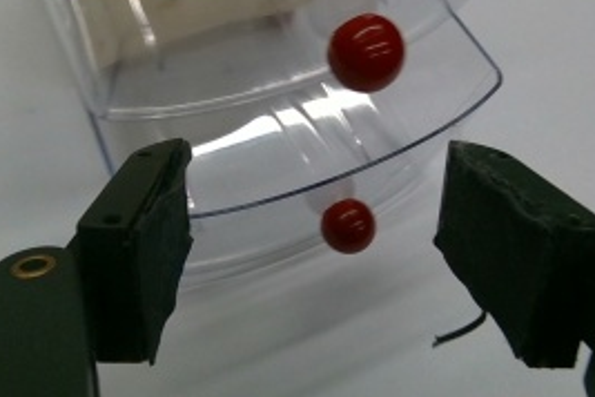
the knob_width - 17 millimetres.
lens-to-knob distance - 148 millimetres.
